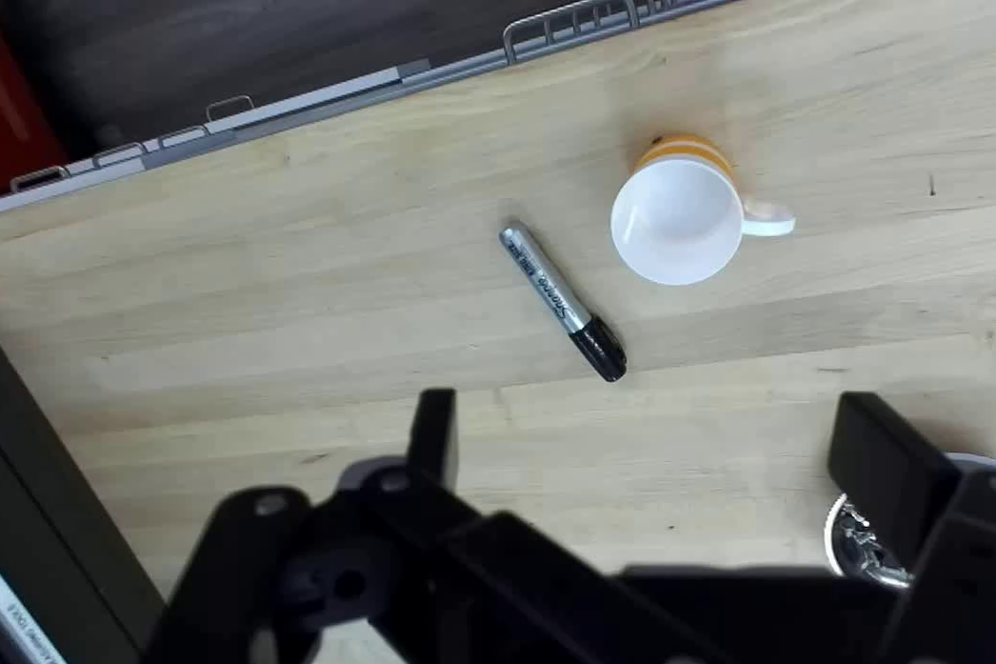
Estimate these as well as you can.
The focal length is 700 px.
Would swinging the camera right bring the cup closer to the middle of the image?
yes
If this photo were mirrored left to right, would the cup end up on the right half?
no
